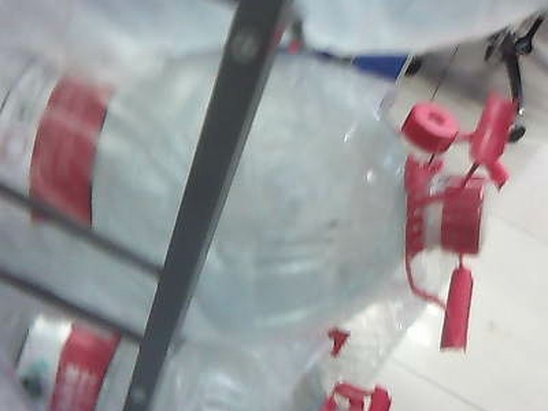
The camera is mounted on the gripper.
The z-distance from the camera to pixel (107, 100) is forty-seven centimetres.
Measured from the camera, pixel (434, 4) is thirty centimetres away.
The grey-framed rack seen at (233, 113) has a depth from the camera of thirty centimetres.
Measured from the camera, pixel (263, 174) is forty-two centimetres away.
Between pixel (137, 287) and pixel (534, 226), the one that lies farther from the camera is pixel (534, 226).
